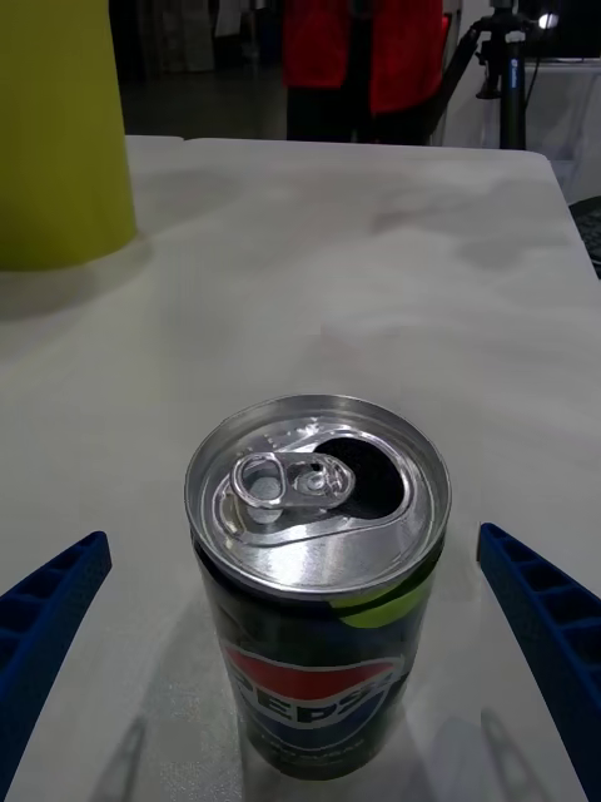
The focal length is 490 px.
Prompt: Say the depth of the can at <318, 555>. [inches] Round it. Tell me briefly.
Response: Approximately 3 inches.

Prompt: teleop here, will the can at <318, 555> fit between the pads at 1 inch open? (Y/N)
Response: N

